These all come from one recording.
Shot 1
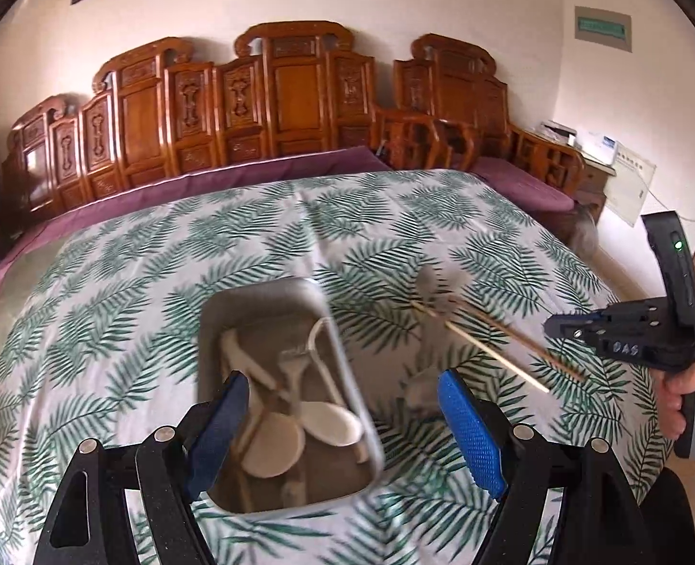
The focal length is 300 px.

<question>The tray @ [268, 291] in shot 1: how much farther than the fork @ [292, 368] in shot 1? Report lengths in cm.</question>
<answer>roughly 3.9cm</answer>
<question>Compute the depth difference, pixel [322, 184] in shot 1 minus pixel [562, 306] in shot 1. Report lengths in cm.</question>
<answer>roughly 27.3cm</answer>
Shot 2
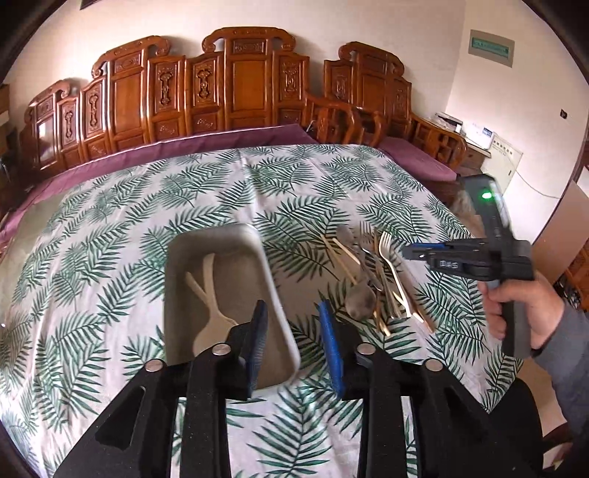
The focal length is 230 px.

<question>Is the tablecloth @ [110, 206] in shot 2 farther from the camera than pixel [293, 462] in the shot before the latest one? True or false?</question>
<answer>true</answer>
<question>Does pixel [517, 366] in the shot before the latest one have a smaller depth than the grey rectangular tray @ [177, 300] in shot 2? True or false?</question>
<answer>false</answer>
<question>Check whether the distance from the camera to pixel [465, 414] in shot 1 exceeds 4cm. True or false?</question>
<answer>true</answer>
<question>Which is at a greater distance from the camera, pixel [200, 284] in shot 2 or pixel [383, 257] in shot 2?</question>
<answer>pixel [383, 257] in shot 2</answer>
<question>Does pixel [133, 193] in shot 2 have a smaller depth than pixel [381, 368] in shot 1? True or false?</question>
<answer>false</answer>
